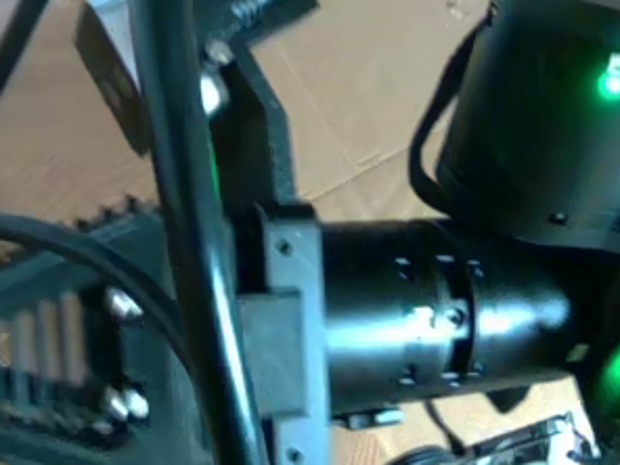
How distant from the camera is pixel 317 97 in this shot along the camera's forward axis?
0.894 m

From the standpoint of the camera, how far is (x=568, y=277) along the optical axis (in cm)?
19.0

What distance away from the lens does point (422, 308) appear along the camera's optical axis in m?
0.173

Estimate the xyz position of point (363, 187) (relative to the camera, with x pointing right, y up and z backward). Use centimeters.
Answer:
(6.8, 5.8, -91.6)

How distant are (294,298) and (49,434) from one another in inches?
2.36

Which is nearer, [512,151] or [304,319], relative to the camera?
[304,319]

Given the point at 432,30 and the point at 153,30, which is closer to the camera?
the point at 153,30

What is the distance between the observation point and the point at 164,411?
137 mm

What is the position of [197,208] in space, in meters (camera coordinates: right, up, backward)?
(-0.012, 0.003, -0.072)

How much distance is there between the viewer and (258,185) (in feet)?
0.573

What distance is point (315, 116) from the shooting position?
0.902 metres

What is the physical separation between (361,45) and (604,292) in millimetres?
715

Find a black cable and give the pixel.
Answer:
(206, 254)

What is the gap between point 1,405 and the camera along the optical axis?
13.9 cm

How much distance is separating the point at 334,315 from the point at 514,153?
0.058 meters

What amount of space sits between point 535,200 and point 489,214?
0.012 metres

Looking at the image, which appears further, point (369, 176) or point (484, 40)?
point (369, 176)

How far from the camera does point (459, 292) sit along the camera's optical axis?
0.178 metres
